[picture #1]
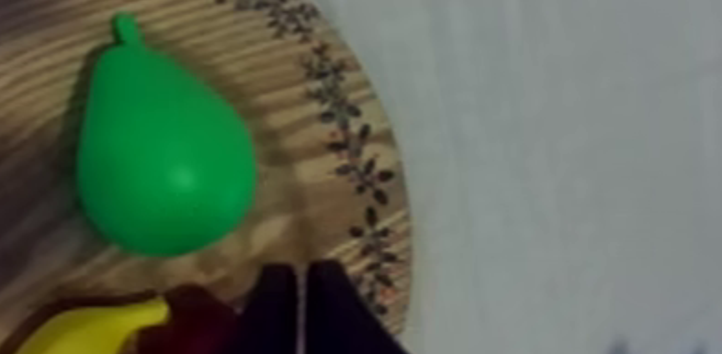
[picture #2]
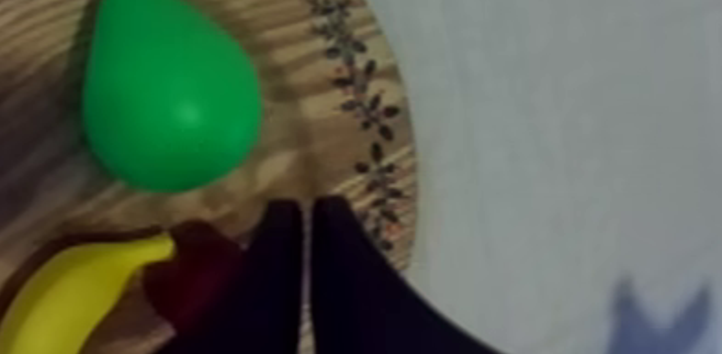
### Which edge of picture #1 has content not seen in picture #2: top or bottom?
top

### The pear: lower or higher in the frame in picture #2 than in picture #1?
higher

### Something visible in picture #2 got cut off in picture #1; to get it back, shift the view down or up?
down

